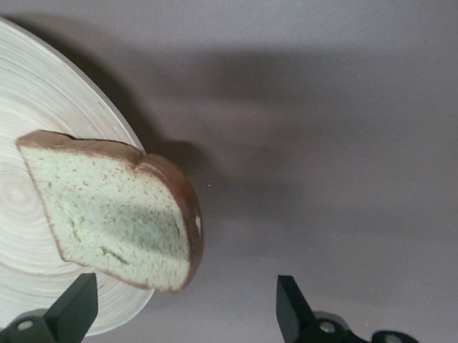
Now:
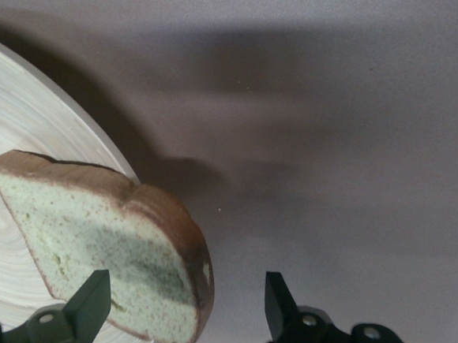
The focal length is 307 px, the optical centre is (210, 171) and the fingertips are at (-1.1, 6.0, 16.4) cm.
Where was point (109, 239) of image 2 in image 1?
[121, 198]
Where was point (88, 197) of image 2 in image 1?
[107, 162]
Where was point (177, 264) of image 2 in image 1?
[176, 214]
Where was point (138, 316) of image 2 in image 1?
[140, 267]
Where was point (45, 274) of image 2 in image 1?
[58, 239]
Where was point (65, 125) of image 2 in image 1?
[89, 107]
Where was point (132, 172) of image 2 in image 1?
[141, 146]
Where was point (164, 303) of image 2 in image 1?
[163, 251]
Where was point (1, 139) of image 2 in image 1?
[29, 120]
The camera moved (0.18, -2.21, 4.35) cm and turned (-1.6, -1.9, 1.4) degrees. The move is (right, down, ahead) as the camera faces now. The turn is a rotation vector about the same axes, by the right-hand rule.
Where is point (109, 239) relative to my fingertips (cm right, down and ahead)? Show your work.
In image 1: (121, 198)
Lens distortion: small
Corrected for the turn = (121, 198) rotated by (1.6, 1.9, -1.4) degrees = (133, 191)
Parallax in y = 191 - 239 = -48 px
Pixels from centre = 191 - 171 = 20 px
Depth = (focal length * move down - pixels from centre * move ahead) / parallax = (307 * (-2.21) - 20 * 4.35) / (-48) = (-678.47 - 87) / (-48) = -765.47 / (-48) = 15.9 cm
Right of the camera = (x - centre x) * depth / focal length = (109 - 210) * 15.9 / 307 = -5.2 cm
Down from the camera = (y - centre y) * depth / focal length = (239 - 171) * 15.9 / 307 = 3.5 cm
Offset = (right, down, depth) - fingertips = (-5.2, 3.5, 15.9) - (-1.1, 6.0, 16.4) = (-4.1, -2.5, -0.5) cm
Between the fingers? no
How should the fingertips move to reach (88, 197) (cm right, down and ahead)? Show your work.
In image 1: (107, 162)
Lens distortion: small
Corrected for the turn = (107, 162) rotated by (1.6, 1.9, -1.4) degrees = (118, 156)
Parallax in y = 156 - 197 = -41 px
Pixels from centre = 156 - 171 = -15 px
Depth = (focal length * move down - pixels from centre * move ahead) / parallax = (307 * (-2.21) - (-15) * 4.35) / (-41) = (-678.47 - (-65.25)) / (-41) = -613.22 / (-41) = 15.0 cm
Right of the camera = (x - centre x) * depth / focal length = (88 - 210) * 15.0 / 307 = -6.0 cm
Down from the camera = (y - centre y) * depth / focal length = (197 - 171) * 15.0 / 307 = 1.3 cm
Offset = (right, down, depth) - fingertips = (-6.0, 1.3, 15.0) - (-1.1, 6.0, 16.4) = (-4.9, -4.7, -1.4) cm
Between the fingers? no
